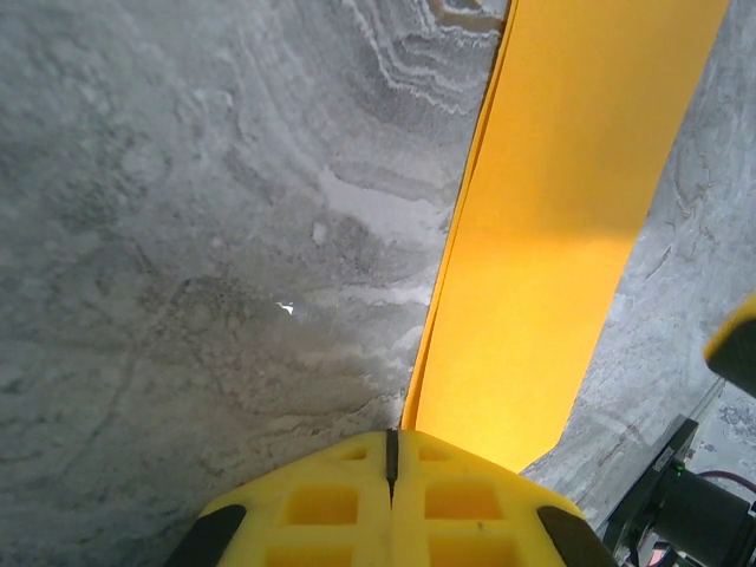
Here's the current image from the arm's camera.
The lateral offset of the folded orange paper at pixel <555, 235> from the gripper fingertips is 0.041 m right.
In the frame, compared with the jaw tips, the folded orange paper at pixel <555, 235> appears higher.
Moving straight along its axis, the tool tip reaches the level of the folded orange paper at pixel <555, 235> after 0.041 m.
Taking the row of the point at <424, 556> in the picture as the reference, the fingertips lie above it.
